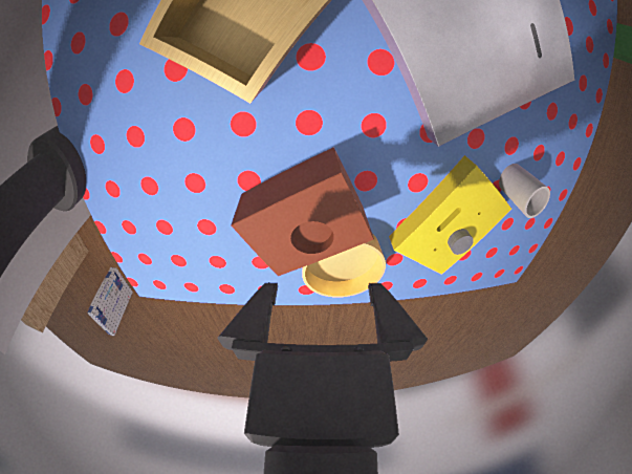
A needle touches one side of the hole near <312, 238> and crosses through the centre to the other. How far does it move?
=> Around 3.2 centimetres.
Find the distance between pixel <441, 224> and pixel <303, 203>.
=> Around 14.3 centimetres.
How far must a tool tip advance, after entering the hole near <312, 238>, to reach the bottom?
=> Around 1.0 centimetres.
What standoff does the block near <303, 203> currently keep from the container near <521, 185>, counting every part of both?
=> Around 14.9 centimetres.
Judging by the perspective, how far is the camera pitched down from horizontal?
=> Around 48°.
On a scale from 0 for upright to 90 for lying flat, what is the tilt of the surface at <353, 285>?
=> Around 2°.
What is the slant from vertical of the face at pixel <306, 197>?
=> Around 90°.
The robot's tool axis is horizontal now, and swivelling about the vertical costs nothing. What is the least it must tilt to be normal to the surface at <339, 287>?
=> Around 1°.
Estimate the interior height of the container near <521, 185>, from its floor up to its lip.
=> Around 4.1 centimetres.
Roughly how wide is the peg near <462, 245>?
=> Around 2.5 centimetres.
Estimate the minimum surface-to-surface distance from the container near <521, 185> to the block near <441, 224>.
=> Around 0.5 centimetres.
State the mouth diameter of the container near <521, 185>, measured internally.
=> Around 3.1 centimetres.
